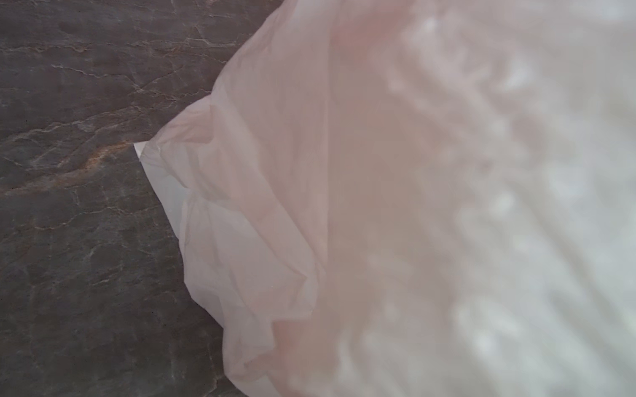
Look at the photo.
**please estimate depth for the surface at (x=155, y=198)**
21.7 cm

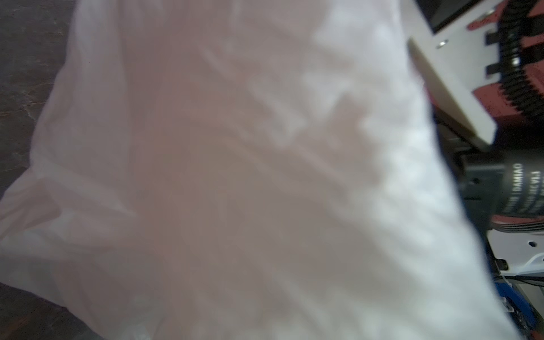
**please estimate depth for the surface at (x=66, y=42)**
24.3 cm

